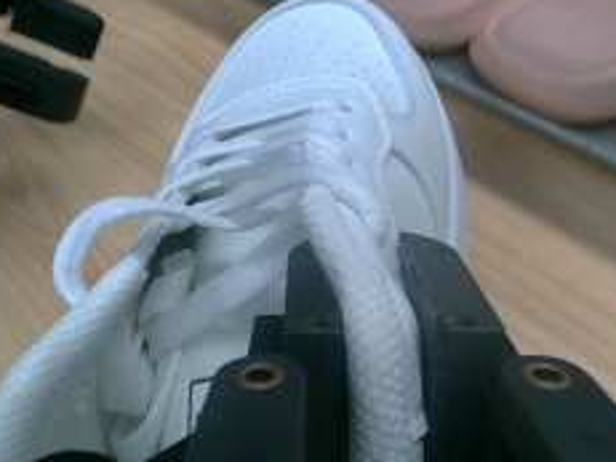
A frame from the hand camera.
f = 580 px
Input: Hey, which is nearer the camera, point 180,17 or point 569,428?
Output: Point 569,428, I think.
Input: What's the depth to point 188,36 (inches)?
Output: It's about 15 inches away.
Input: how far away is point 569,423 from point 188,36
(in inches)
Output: Estimated: 14 inches.
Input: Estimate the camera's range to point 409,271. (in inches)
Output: Roughly 4 inches.
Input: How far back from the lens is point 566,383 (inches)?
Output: Point 566,383 sits about 3 inches away.
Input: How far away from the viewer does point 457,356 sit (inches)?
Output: The depth is 3 inches.
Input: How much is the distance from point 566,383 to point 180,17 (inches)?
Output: I get 15 inches.
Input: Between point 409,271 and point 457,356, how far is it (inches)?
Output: I'd say 1 inch.
